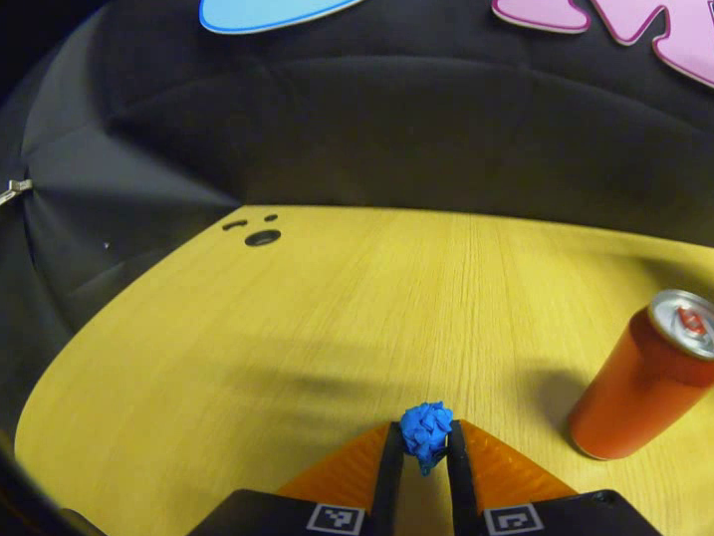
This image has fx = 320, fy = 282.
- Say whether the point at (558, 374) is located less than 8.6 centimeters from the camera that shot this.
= No
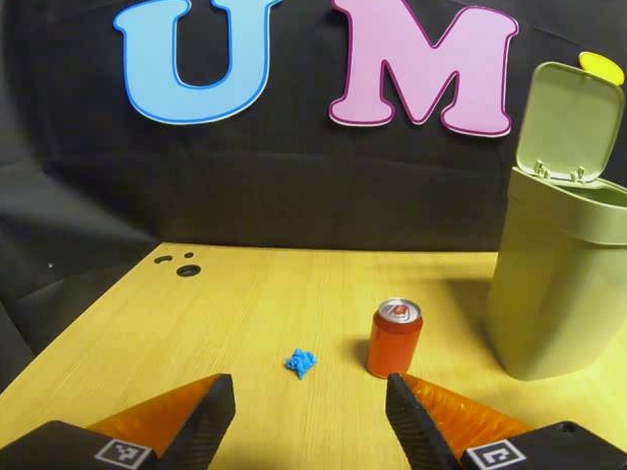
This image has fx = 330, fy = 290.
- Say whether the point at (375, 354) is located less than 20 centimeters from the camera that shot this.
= No
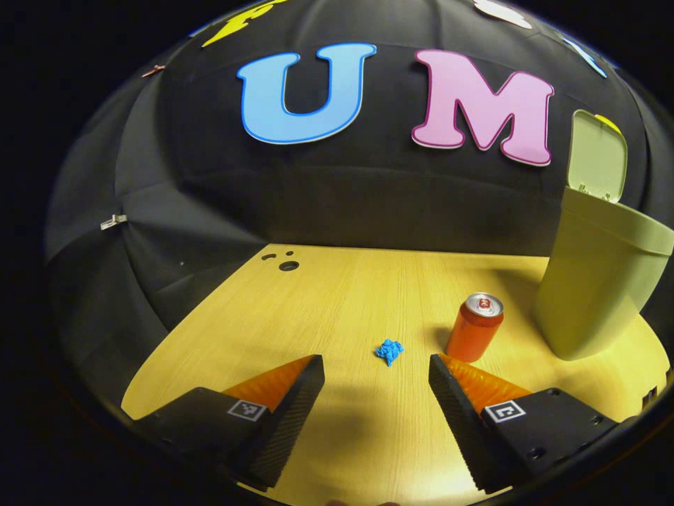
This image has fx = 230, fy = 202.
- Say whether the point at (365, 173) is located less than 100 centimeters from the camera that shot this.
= Yes
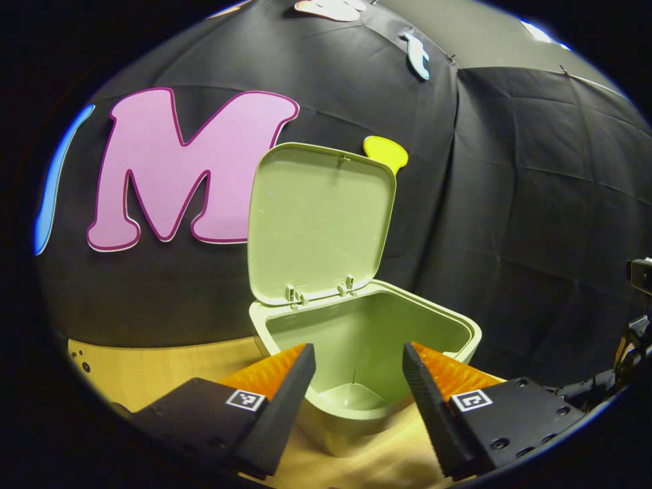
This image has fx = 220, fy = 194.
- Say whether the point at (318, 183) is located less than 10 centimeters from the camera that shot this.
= No
